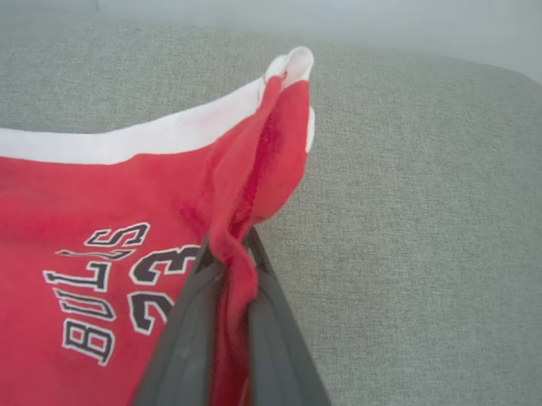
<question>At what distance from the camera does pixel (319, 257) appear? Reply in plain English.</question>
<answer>In camera coordinates, pixel (319, 257) has a depth of 6.0 inches.</answer>
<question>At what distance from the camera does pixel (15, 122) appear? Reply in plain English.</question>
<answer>In camera coordinates, pixel (15, 122) has a depth of 6.0 inches.</answer>
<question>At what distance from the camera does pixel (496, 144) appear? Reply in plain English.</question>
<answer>In camera coordinates, pixel (496, 144) has a depth of 7.9 inches.</answer>
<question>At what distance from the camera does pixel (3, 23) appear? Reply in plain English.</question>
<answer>In camera coordinates, pixel (3, 23) has a depth of 7.2 inches.</answer>
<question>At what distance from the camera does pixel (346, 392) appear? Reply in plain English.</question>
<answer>In camera coordinates, pixel (346, 392) has a depth of 5.2 inches.</answer>
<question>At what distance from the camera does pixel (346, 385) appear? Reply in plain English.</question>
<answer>In camera coordinates, pixel (346, 385) has a depth of 5.3 inches.</answer>
